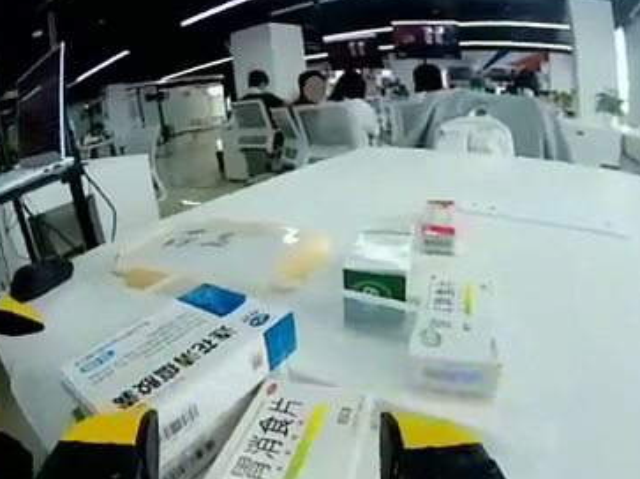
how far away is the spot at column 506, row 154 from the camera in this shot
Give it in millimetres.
1075
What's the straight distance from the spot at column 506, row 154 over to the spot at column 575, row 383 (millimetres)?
1036
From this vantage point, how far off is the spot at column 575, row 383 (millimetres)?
205
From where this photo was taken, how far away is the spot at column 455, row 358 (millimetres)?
211
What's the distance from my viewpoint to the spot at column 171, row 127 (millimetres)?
4739
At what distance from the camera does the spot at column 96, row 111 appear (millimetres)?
4501
